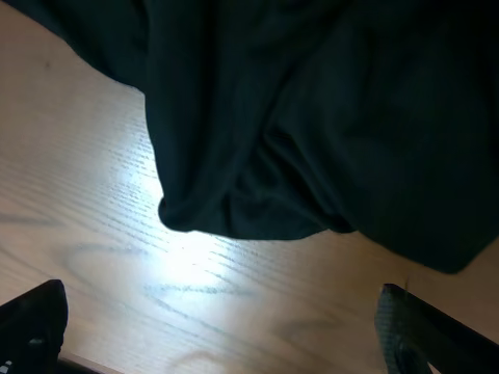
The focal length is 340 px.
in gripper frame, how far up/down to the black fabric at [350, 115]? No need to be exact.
2 centimeters up.
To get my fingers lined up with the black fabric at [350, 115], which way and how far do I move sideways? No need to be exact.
8 centimeters to the right.
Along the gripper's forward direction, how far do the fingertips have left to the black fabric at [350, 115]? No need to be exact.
15 centimeters.
